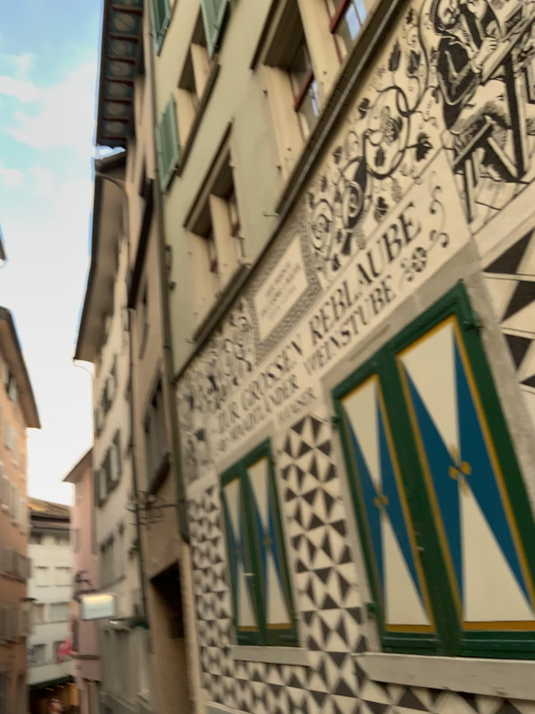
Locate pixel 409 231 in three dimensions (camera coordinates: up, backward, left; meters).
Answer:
(0.65, -3.16, -0.74)

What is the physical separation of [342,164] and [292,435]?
6.53 ft

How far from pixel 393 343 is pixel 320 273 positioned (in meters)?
1.07

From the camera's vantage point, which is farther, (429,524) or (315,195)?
(315,195)

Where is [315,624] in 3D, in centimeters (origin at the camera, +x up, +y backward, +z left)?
(-188, -421, -32)

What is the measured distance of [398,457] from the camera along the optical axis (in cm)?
324

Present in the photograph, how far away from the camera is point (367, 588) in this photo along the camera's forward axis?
3.56 meters

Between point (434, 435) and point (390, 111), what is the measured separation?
5.78ft

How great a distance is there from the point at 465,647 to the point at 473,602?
238 millimetres

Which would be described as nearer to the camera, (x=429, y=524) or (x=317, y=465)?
(x=429, y=524)

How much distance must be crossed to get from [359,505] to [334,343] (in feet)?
3.42

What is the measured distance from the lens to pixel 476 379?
268 centimetres

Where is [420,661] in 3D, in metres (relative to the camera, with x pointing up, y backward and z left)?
(-1.55, -3.05, -0.77)

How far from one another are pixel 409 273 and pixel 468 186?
0.58 metres

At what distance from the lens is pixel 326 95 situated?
407 cm

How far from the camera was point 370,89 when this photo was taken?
11.4 ft

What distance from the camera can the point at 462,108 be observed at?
272 cm

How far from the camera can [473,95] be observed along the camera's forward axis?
2.65 meters

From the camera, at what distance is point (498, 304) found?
255cm

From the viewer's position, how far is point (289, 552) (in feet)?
14.9
